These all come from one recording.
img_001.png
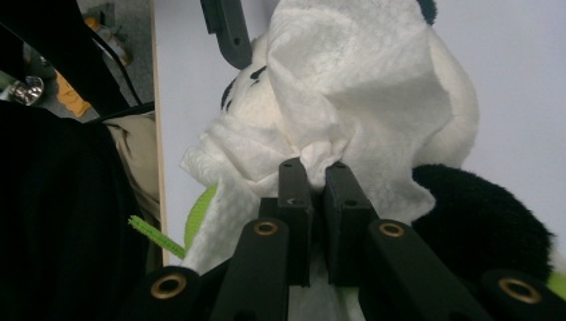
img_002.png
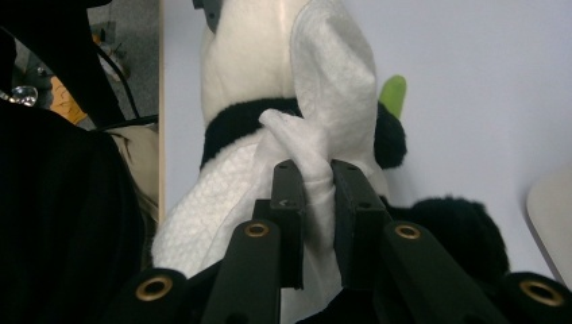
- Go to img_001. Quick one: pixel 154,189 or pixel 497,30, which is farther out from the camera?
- Pixel 154,189
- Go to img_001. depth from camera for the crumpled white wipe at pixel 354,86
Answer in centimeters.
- 10.9 centimeters
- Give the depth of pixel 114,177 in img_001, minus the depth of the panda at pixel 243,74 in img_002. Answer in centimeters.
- 15.1 centimeters
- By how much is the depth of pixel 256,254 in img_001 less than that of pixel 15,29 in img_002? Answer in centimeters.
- 30.4 centimeters
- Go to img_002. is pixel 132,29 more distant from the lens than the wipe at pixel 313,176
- Yep
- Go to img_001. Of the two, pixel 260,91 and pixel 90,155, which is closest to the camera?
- Pixel 260,91
